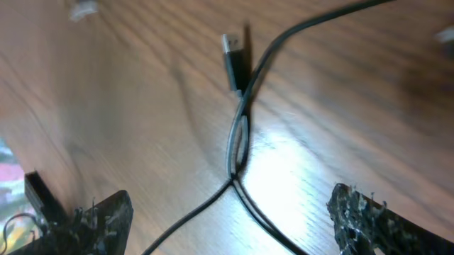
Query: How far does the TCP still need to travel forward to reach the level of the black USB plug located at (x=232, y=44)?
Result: 114 millimetres
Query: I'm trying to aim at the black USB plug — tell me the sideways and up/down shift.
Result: right by 5 millimetres, then up by 55 millimetres
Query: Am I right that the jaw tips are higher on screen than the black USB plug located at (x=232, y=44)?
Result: no
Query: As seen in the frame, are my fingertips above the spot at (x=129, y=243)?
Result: yes
